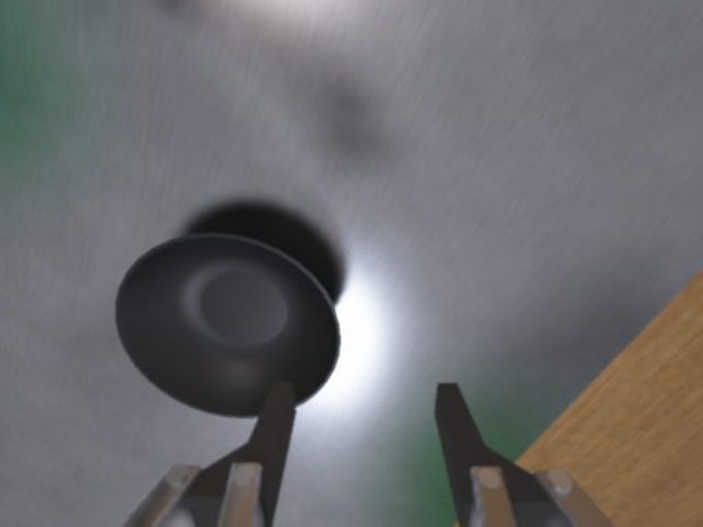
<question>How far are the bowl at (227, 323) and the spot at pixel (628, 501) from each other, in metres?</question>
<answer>2.357</answer>
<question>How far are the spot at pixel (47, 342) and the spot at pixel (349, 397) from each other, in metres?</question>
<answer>0.302</answer>
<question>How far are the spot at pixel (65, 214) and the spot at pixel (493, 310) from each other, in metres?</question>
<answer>0.375</answer>
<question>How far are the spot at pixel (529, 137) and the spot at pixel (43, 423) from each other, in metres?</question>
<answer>0.561</answer>
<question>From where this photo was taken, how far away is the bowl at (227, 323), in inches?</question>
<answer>13.3</answer>
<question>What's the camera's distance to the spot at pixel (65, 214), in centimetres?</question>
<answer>30.0</answer>
